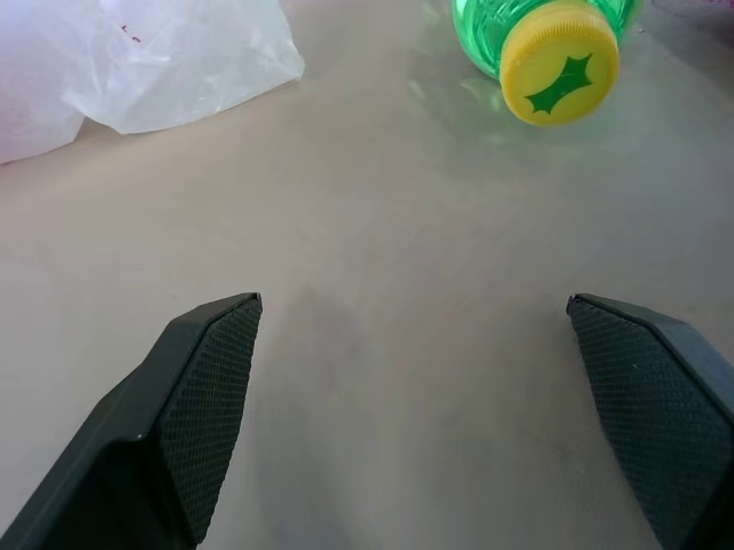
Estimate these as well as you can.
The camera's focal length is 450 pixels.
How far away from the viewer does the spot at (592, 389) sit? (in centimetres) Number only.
8.8
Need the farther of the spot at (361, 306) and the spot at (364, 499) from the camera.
spot at (361, 306)
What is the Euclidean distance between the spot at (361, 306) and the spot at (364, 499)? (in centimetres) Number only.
4.8
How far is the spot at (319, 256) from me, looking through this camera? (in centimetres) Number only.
13.7
